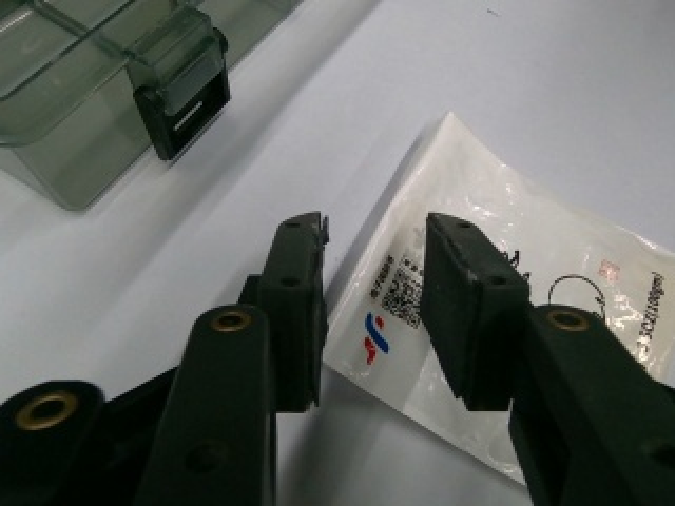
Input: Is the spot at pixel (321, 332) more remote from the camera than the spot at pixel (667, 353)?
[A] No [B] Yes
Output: A
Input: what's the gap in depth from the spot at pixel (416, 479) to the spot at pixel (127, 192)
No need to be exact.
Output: 0.02 metres
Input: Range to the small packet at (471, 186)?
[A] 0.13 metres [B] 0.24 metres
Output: A
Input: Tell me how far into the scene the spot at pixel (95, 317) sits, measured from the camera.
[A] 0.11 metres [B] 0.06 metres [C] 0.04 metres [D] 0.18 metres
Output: A
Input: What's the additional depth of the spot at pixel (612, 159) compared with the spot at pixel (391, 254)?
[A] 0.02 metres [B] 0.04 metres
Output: B
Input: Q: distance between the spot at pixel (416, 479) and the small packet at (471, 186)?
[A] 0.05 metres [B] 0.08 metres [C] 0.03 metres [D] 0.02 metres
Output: B
